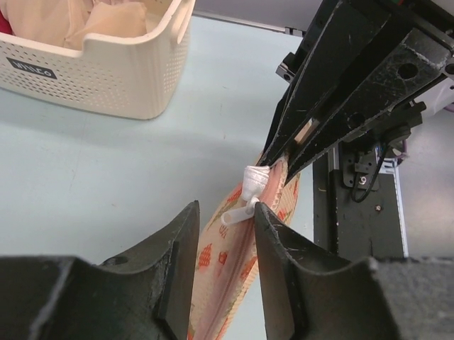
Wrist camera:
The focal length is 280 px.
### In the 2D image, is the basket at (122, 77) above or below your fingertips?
Above

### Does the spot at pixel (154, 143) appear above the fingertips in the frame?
Yes

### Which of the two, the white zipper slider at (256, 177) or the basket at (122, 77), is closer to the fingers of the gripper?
The white zipper slider

